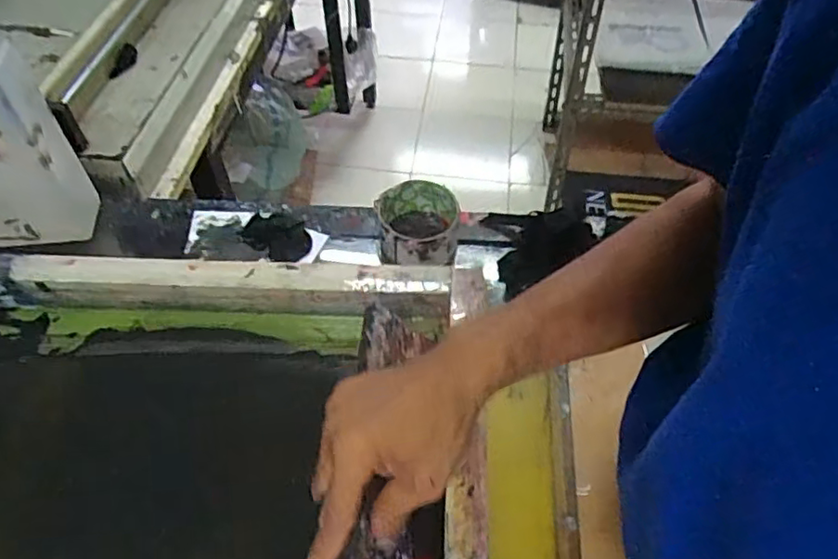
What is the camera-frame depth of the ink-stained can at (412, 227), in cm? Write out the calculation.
Edge pixels: (374, 211), (461, 211)
Real size parallel to the image plane ~ 8.9 cm
Size in the image = 461 - 374 = 87 px
Focal length ~ 610 px
Distance = focal length * real size / size in the image = 610 * 8.9 / 87 = 62.4 cm
